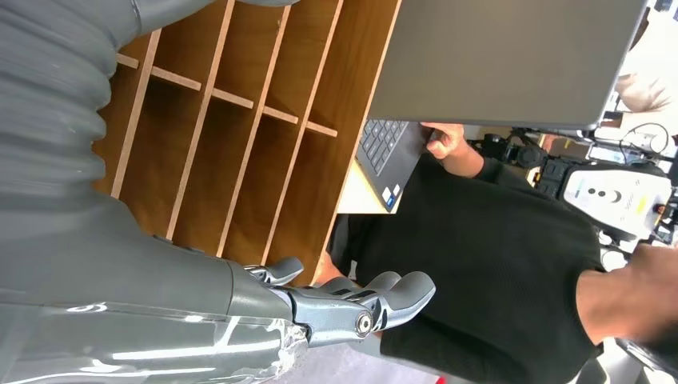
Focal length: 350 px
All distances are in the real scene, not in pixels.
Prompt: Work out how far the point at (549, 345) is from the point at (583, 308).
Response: 0.084 meters

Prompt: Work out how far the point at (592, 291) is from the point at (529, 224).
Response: 0.144 meters

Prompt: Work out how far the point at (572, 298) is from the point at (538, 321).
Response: 0.072 meters

